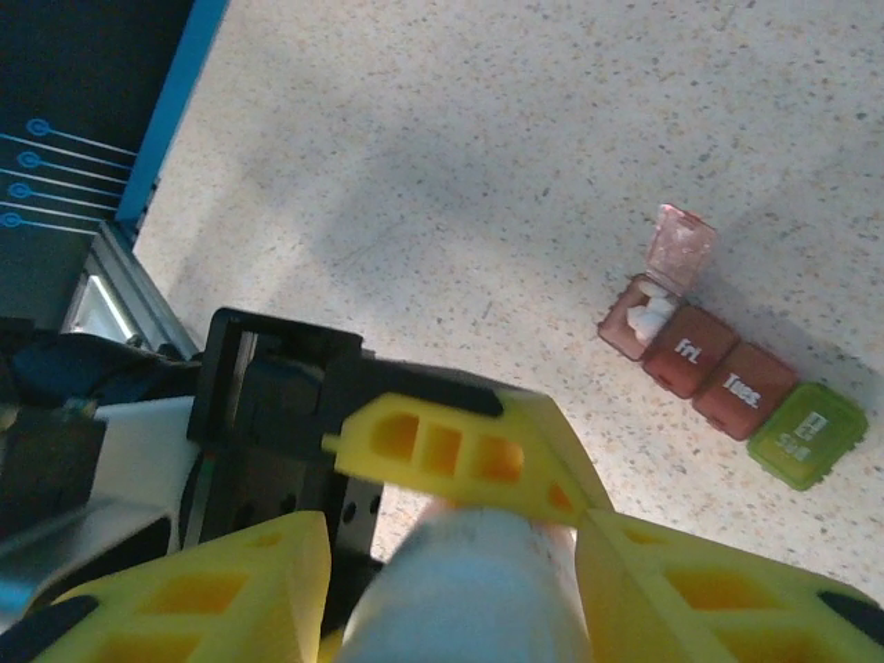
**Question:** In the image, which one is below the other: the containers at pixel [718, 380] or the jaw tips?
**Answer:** the jaw tips

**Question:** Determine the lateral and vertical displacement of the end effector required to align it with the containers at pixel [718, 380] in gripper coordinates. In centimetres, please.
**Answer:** right 12.2, down 5.2

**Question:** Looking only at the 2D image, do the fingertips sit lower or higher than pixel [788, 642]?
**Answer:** higher

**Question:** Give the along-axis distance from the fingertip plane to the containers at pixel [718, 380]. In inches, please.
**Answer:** 5.5

